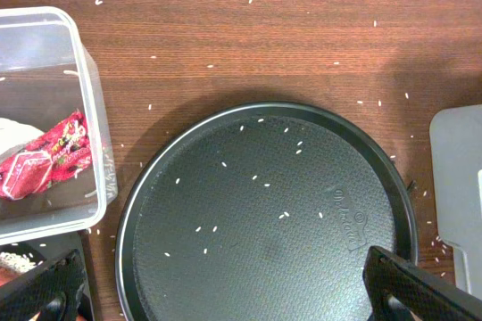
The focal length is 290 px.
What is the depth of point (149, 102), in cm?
34.3
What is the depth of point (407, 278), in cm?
7.4
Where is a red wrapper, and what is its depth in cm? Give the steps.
Position in the image: (54, 157)
Opposite edges: (27, 144), (52, 184)
Size in the image = √((52 − 27)² + (184 − 144)²) = 47 px
True size ≈ 5.0 cm
Distance = focal length × true size / size in the image = 290 × 5.0 / 47 = 30.9 cm
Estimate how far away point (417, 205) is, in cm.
38.4
